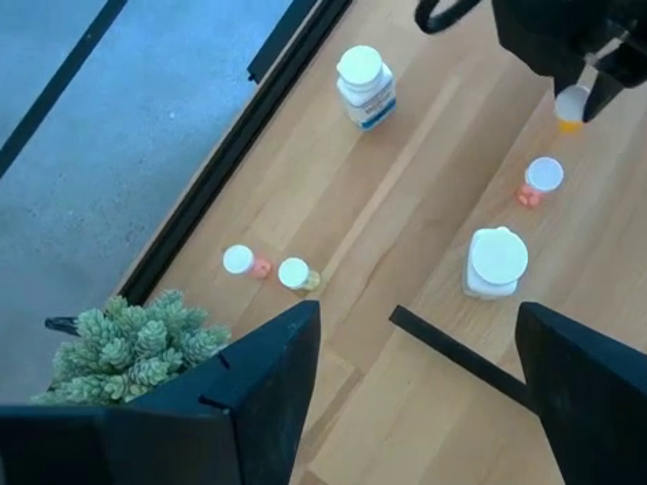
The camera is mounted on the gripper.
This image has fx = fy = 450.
(1) Tell me if the white cap at pixel x=501, y=255 is up or down from the plant in this photo.
[A] down
[B] up
Solution: [B]
(2) Which is it in the photo: is the small white-capped bottle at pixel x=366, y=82 to the left or to the right of the plant?
[A] right
[B] left
Solution: [A]
(3) Considering only width, is the white cap at pixel x=501, y=255 too wide to pass between fingers opened to 20 millimetres?
[A] No
[B] Yes
Solution: [B]
(4) I'm trying to figure out the layout here. Is the plant on the left or the right of the white cap at pixel x=501, y=255 in the photo?
[A] left
[B] right
Solution: [A]
(5) Is the small white-capped bottle less than 30 millimetres wide?
[A] Yes
[B] No
Solution: [B]
(6) Going by the picture alone, is the small white-capped bottle up or down from the white cap at pixel x=501, y=255? Pick one.
[A] up
[B] down
Solution: [A]
